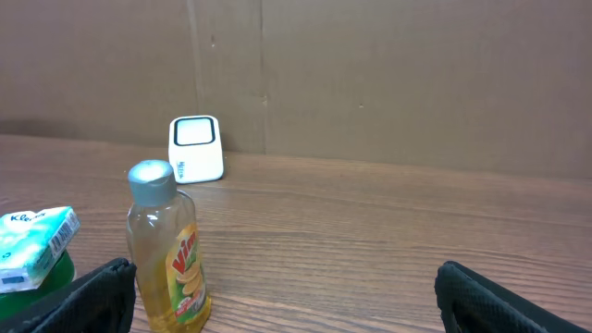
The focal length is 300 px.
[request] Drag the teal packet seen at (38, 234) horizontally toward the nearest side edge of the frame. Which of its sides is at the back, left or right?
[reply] right
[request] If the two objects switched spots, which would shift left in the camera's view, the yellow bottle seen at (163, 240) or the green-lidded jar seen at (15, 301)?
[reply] the yellow bottle
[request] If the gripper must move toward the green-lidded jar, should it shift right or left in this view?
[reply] left
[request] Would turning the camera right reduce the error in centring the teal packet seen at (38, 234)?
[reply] no
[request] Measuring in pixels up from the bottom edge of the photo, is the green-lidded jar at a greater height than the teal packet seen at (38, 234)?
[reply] no
